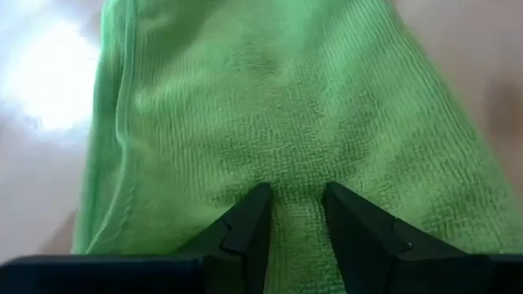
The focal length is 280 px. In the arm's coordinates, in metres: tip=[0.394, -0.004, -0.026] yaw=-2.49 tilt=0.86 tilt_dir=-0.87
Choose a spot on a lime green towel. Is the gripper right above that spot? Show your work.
Lime green towel: pixel (283, 119)
Where the gripper would land: (302, 197)
Gap right in the image ≈ -0.007 m
Gap up in the image ≈ 0.033 m
Image right, in the arm's axes = (cos(yaw), sin(yaw)) = (cos(-2.49), sin(-2.49)) = (-0.795, -0.606)
Image up, in the arm's axes = (-sin(yaw), cos(yaw)) = (0.606, -0.795)
Move = gap right × image right + gap up × image up = -0.007 × (-0.795, -0.606) + 0.033 × (0.606, -0.795) = (0.026, -0.022) m
New position = tip + move = (0.394, -0.004) + (0.026, -0.022) = (0.420, -0.026) m
Distance to move = √(0.026² + (-0.022)²) = 0.034 m
Lined up (within 0.02 m)? 0.034 ≥ 0.02, so no
